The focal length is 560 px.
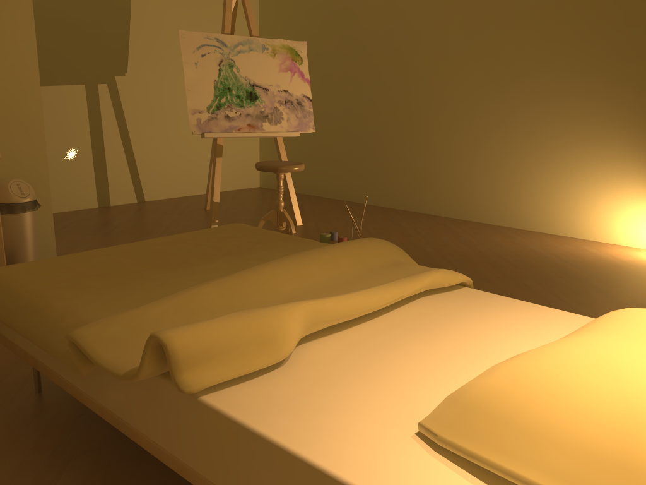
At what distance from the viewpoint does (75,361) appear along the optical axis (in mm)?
1233

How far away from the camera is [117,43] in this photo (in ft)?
16.3

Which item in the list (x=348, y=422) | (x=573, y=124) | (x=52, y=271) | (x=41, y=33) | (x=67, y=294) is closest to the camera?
(x=348, y=422)

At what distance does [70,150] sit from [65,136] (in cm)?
13

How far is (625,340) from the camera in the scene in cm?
103

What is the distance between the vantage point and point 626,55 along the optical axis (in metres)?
3.89

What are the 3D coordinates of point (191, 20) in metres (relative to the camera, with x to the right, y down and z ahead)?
(-1.29, -2.18, 5.50)

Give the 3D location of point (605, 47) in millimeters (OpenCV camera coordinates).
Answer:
(2003, -1382, 3960)

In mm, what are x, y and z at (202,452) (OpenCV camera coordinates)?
(-247, 428, 1142)

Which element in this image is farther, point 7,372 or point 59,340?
point 7,372

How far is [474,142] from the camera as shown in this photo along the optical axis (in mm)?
4726

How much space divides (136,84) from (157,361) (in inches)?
181

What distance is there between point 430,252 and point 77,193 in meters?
3.15

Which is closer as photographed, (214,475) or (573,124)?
(214,475)

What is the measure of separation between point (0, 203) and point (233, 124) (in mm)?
1710

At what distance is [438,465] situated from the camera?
923mm

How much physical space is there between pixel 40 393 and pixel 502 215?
379cm

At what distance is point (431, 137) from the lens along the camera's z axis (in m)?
4.98

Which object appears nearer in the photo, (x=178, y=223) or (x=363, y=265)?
(x=363, y=265)

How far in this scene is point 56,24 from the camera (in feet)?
15.0

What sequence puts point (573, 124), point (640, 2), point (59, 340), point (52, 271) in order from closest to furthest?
point (59, 340) → point (52, 271) → point (640, 2) → point (573, 124)

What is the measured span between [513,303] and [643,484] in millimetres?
988

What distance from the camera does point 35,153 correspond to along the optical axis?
327 cm
